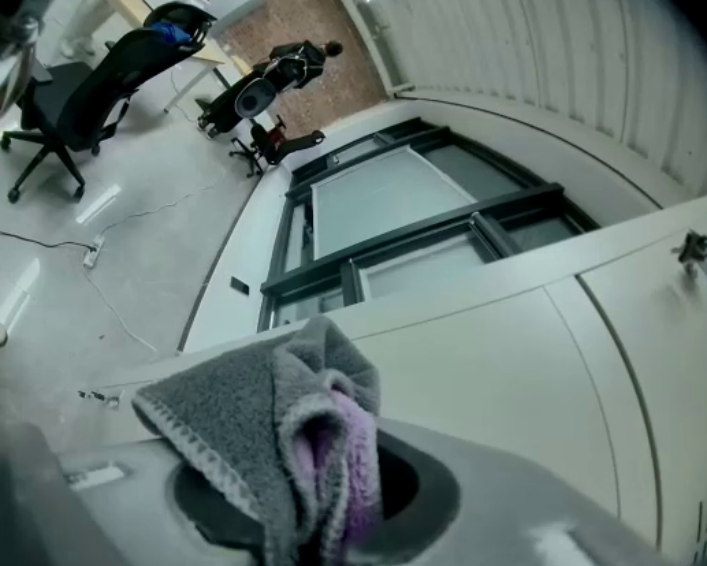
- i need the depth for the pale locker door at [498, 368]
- about 9.5 cm
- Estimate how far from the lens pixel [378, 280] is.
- about 124.7 cm
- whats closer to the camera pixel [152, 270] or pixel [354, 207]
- pixel [152, 270]
